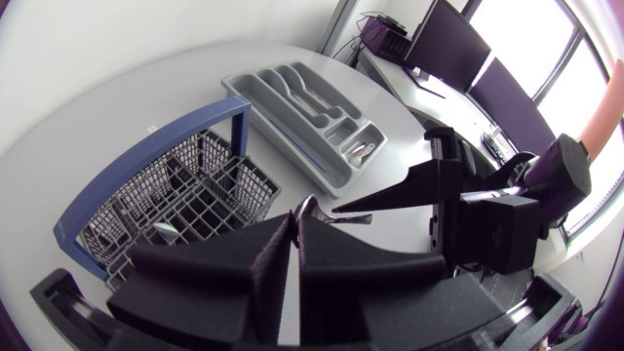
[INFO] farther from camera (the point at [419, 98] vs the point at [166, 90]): the point at [419, 98]
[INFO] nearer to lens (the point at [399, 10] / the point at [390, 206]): the point at [390, 206]
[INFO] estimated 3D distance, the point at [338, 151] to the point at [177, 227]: 13.5 inches
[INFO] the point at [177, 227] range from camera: 7.5 inches
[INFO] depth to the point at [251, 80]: 19.9 inches
